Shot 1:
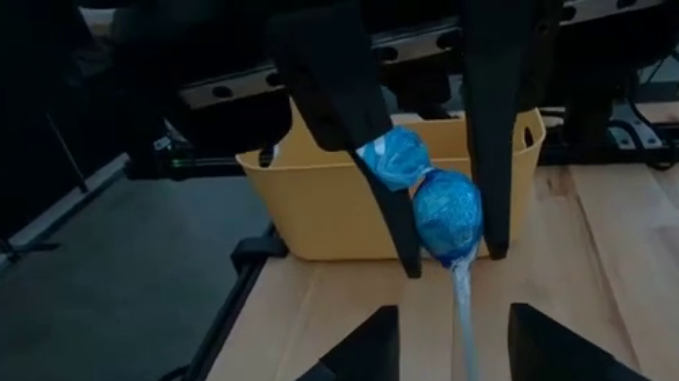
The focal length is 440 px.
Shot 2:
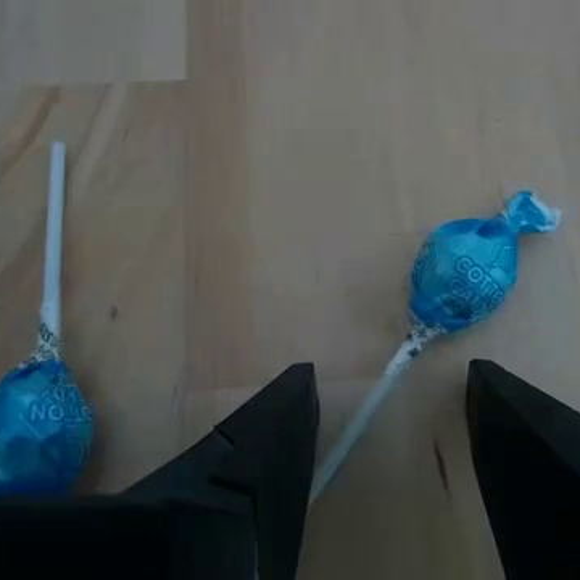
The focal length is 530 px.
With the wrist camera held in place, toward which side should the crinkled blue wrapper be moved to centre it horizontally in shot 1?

Left.

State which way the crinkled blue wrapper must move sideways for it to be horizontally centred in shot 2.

Right.

